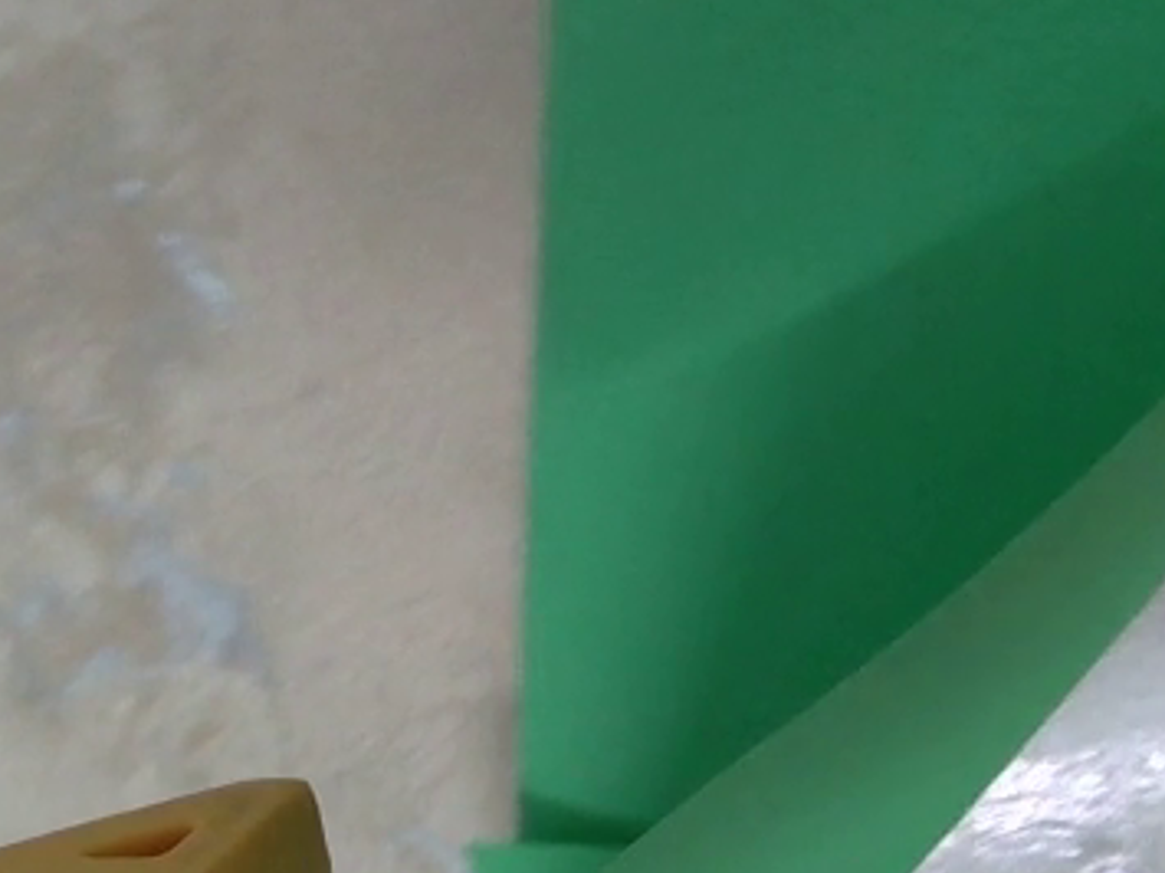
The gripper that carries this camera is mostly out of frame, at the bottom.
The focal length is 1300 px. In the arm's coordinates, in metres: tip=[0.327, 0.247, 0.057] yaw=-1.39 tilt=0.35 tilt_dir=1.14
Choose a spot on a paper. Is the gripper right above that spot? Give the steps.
Paper: pixel (943, 418)
Spot straight below the gripper: (899, 609)
Error right in the image: about 0.004 m
Error up in the image: about 0.021 m
Image right, in the arm's axes = (cos(yaw), sin(yaw)) = (cos(-1.39), sin(-1.39)) = (0.180, -0.984)
Image up, in the arm's axes = (-sin(yaw), cos(yaw)) = (0.984, 0.180)
Move = error right * image right + error up * image up = 0.004 * (0.180, -0.984) + 0.021 * (0.984, 0.180) = (0.021, 0.000) m
Goal = tip + move = (0.327, 0.247) + (0.021, 0.000) = (0.348, 0.247) m
Length of the move = sqrt(0.021^2 + 0.000^2) = 0.021 m
Lined up (within 0.02 m)? 0.021 >= 0.02, so no
